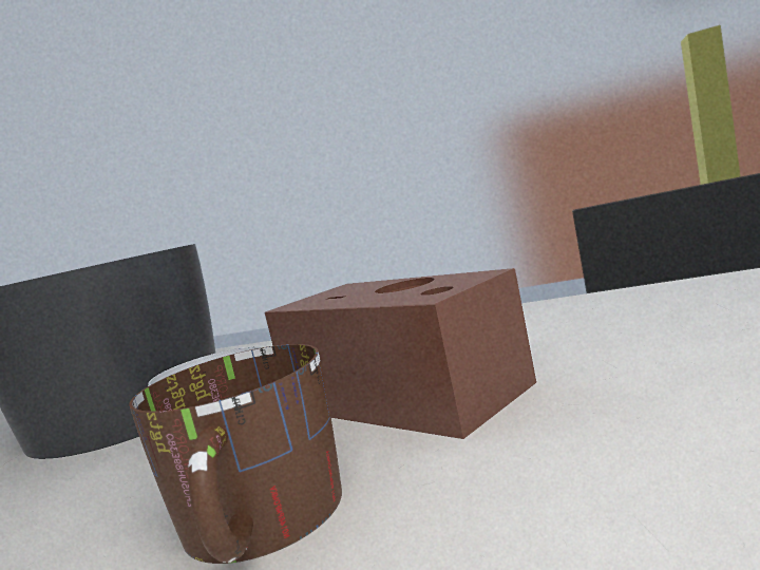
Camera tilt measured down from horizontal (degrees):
8
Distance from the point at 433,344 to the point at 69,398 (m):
0.286
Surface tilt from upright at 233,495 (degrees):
4
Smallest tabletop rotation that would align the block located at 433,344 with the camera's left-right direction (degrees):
43
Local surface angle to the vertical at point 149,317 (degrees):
4
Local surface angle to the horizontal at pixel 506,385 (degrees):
90
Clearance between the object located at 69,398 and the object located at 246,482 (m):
0.152
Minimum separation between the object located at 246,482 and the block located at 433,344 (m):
0.052
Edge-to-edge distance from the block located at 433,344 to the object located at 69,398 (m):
0.093
